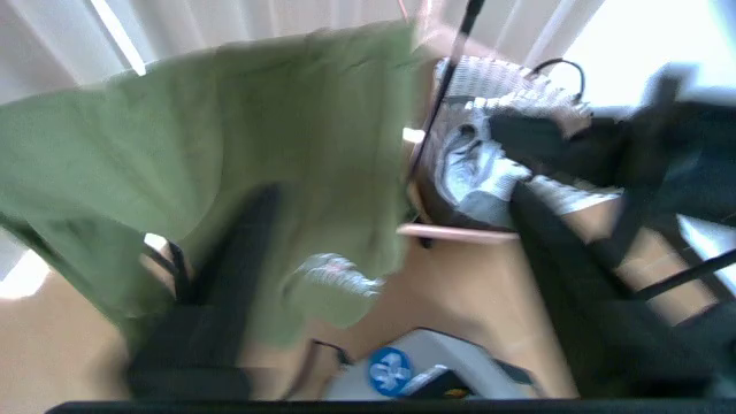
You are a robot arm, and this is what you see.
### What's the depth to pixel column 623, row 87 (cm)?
131.4 cm

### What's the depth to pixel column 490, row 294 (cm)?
115.0 cm

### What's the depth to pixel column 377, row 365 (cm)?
89.7 cm

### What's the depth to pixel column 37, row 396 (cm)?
94.1 cm

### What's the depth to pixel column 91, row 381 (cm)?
96.2 cm

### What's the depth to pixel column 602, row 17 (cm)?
107.8 cm

